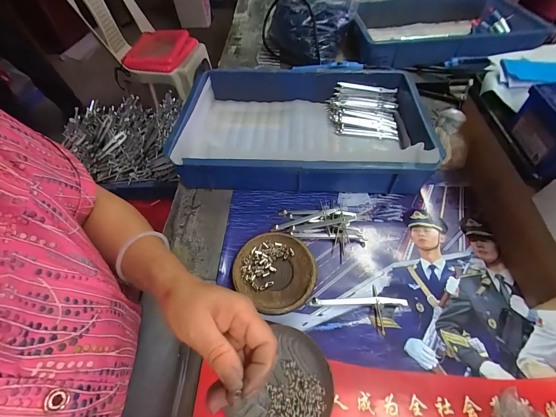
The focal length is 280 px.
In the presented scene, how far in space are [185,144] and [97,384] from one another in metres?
0.344

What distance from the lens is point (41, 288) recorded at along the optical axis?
211mm

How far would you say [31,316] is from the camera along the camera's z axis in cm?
20.3

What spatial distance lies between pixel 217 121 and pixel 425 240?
0.442m

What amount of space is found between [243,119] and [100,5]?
1.206m

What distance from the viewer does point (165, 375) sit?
0.321 m

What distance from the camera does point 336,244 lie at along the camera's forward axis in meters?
0.415

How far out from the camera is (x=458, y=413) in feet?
0.954

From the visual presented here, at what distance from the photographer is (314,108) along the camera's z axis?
598 mm

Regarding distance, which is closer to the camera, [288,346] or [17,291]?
[17,291]

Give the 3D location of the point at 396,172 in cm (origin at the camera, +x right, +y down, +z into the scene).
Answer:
(17.1, -5.2, 40.4)

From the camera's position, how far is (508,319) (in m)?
0.339

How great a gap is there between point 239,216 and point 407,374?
30.3 centimetres

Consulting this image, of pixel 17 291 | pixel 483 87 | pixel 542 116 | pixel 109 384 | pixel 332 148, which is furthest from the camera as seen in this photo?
pixel 332 148

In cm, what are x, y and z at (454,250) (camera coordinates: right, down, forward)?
(25.1, 6.0, 39.6)

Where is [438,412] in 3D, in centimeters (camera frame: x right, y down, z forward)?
(16.8, 21.4, 29.2)

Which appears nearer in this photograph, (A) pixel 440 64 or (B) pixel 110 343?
(B) pixel 110 343

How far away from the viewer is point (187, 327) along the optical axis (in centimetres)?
22.7

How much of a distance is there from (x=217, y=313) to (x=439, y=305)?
0.943 feet

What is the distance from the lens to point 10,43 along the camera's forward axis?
1308 millimetres

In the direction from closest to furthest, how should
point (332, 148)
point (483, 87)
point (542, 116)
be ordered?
point (542, 116) < point (483, 87) < point (332, 148)

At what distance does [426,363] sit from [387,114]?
1.467ft

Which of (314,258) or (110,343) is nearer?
(110,343)
